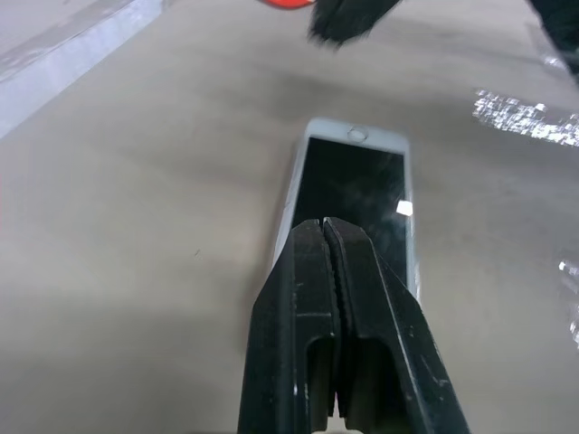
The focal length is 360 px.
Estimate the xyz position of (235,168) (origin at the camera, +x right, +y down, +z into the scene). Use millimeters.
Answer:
(-26, -24, 175)

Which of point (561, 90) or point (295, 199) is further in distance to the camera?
point (561, 90)

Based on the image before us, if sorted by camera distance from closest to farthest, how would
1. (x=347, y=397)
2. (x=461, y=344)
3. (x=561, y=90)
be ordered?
(x=347, y=397), (x=461, y=344), (x=561, y=90)

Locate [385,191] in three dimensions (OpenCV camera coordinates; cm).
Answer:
(4.6, -1.3, 16.9)

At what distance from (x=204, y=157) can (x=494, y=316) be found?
0.480 ft

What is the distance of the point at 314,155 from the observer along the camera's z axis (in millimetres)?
180

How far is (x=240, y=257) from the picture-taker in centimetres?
14.3

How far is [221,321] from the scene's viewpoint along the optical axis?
124mm

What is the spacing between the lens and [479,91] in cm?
25.6

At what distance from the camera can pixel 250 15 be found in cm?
28.7

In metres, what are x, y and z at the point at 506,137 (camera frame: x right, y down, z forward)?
(0.137, -0.051, 0.223)

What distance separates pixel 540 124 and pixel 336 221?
0.230 metres

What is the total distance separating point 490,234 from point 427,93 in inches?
4.75

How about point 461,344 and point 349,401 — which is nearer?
point 349,401

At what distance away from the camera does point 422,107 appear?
0.758 feet

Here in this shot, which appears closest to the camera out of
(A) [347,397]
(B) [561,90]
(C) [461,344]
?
(A) [347,397]

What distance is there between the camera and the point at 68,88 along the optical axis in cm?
21.0

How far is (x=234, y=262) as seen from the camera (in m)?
0.141

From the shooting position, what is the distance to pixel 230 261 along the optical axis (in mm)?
141

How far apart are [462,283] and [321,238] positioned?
3.82 inches

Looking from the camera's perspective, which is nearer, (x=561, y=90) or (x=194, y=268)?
(x=194, y=268)

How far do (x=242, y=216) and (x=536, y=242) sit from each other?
13.9 cm
